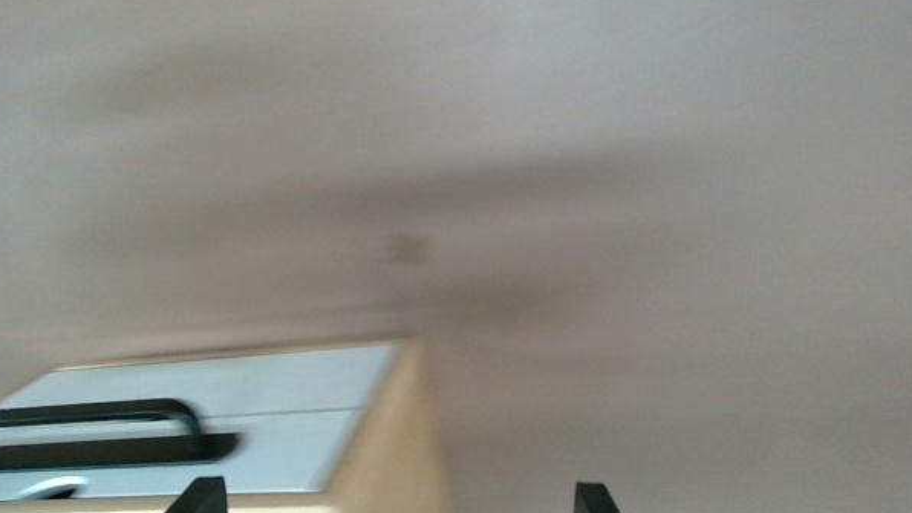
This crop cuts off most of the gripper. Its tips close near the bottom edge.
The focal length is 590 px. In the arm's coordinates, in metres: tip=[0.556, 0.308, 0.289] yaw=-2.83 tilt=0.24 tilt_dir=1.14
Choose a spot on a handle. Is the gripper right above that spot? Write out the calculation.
Handle: at (143, 411)
Going straight down, the gripper lands at: (489, 245)
Gap right in the image ≈ -0.191 m
Gap up in the image ≈ -0.070 m
Image right, in the arm's axes = (cos(yaw), sin(yaw)) = (cos(-2.83), sin(-2.83)) = (-0.952, -0.307)
Image up, in the arm's axes = (-sin(yaw), cos(yaw)) = (0.307, -0.952)
Move = gap right × image right + gap up × image up = -0.191 × (-0.952, -0.307) + (-0.070) × (0.307, -0.952) = (0.160, 0.125) m
New position = tip + move = (0.556, 0.308) + (0.160, 0.125) = (0.716, 0.433) m
Distance to move = √(0.160² + 0.125²) = 0.203 m
Lined up (within 0.02 m)? 0.203 ≥ 0.02, so no
